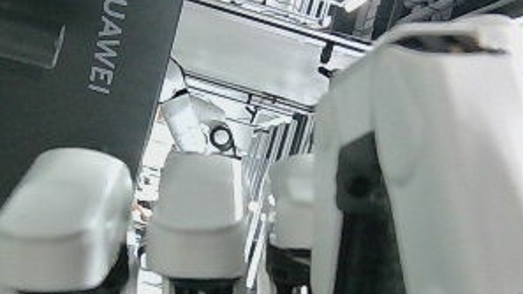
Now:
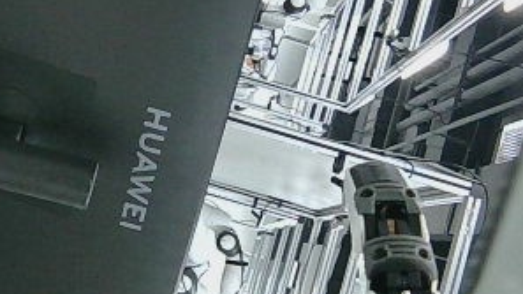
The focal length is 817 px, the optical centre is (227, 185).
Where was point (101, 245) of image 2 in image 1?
[71, 107]
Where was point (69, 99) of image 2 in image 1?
out of view
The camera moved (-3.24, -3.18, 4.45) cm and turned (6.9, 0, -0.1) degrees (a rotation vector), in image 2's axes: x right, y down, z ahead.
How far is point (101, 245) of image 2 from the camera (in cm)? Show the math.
Match in image 1: (71, 107)
Lens distortion: small
Without the rotation = (71, 107) rotated by (-6.9, 0, 0.1) degrees = (72, 205)
Parallax in y = 205 − 245 = -40 px
Pixels from centre = 205 − 185 = 20 px
Depth = (focal length × move down − pixels from centre × move ahead) ÷ parallax = (817 × (-3.18) − 20 × 4.45) ÷ (-40) = (-2598.06 − 89) ÷ (-40) = -2687.06 ÷ (-40) = 67.2 cm
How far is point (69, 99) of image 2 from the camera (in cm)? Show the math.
Match in image 1: out of view, so can't triangulate
Depth by eye ≈ 62.3 cm
